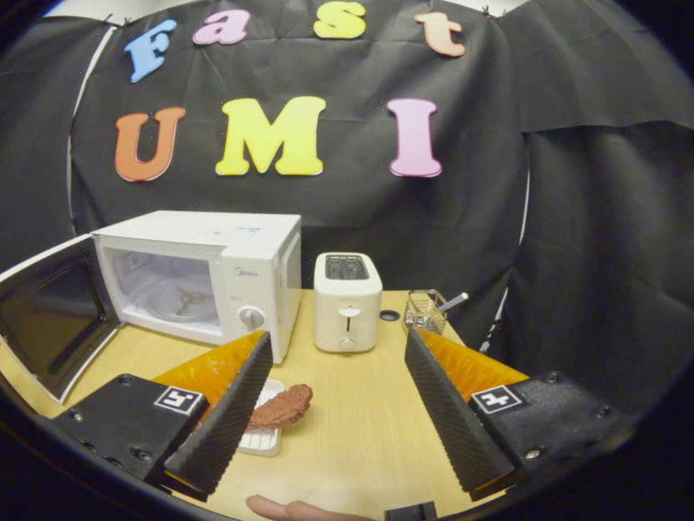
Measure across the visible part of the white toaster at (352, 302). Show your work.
Real size ~ 12.3 cm
Edges: (313, 302), (380, 302)
Apparent size = 380 - 313 = 67 px
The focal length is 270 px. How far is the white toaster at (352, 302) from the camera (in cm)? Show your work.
Distance from the camera = focal length * real size / apparent size = 270 * 12.3 / 67 = 49.6 cm
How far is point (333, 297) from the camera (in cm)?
45.4
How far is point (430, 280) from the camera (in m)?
0.872
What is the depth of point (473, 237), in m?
0.827
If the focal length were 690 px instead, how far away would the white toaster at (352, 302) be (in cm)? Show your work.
Distance from the camera = focal length * real size / apparent size = 690 * 12.3 / 67 = 126.7 cm
